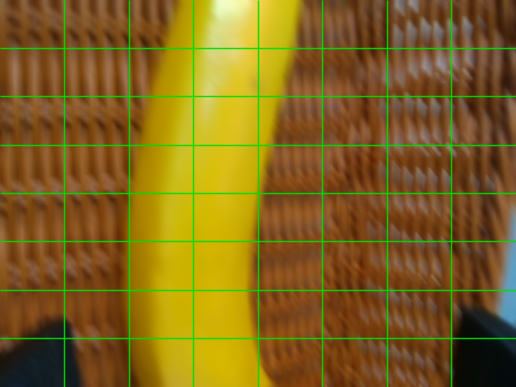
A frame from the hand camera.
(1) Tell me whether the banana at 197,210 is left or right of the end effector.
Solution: Left.
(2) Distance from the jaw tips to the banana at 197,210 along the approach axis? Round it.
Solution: About 2 centimeters.
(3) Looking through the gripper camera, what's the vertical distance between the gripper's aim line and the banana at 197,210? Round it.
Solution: Up: 2 centimeters.
